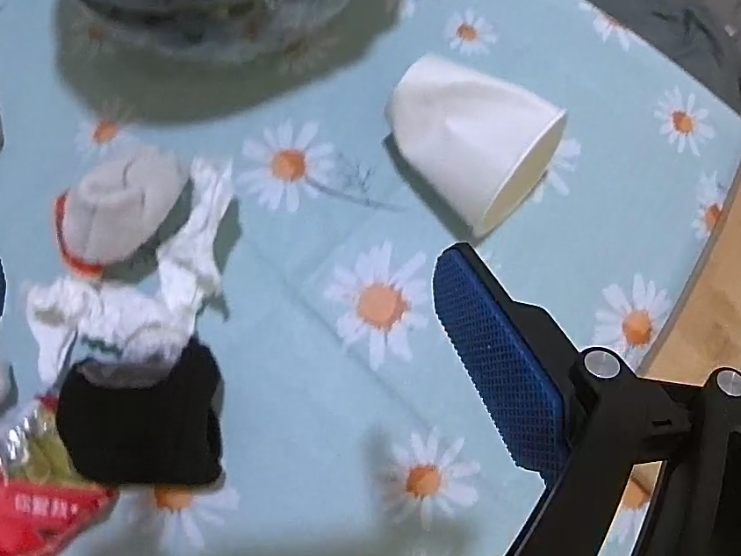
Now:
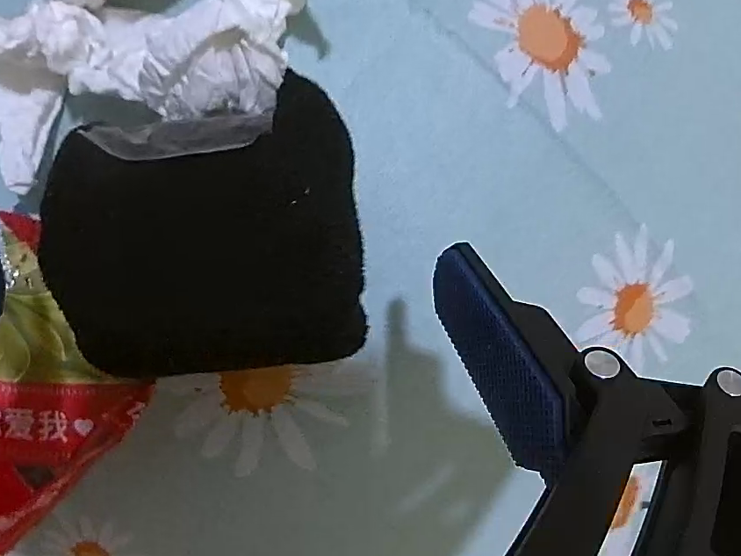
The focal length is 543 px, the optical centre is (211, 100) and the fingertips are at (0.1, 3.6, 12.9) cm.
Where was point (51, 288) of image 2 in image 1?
[60, 438]
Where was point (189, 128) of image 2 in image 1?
[130, 371]
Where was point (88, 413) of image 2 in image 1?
[78, 502]
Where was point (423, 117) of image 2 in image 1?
[281, 359]
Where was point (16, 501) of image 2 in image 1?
[32, 546]
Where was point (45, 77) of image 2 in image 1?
[65, 322]
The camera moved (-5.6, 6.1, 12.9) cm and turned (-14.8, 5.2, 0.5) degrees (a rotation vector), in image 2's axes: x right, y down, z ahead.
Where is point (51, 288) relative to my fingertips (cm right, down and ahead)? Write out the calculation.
Same point in image 1: (60, 438)
Lens distortion: too large to triangulate
Depth ≈ 12.2 cm
Right of the camera ≈ -3.9 cm
Down from the camera ≈ 4.6 cm
From the fingertips = (right, down, depth) - fingertips = (-3.9, 4.6, 12.2) - (0.1, 3.6, 12.9) = (-4.0, 1.0, -0.7) cm
Is that point where the fingertips would close? maybe
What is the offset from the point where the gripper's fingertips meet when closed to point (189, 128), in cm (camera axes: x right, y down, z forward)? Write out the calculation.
Same point in image 1: (130, 371)
Lens distortion: too large to triangulate
Depth ≈ 13.3 cm
Right of the camera = (x - centre x) × depth / focal length = (189 - 211) × 13.3 / 543 = -0.5 cm
Down from the camera = (y - centre y) × depth / focal length = (128 - 100) × 13.3 / 543 = 0.7 cm
From the fingertips = (right, down, depth) - fingertips = (-0.5, 0.7, 13.3) - (0.1, 3.6, 12.9) = (-0.6, -2.9, 0.4) cm
Is that point where the fingertips would close? no
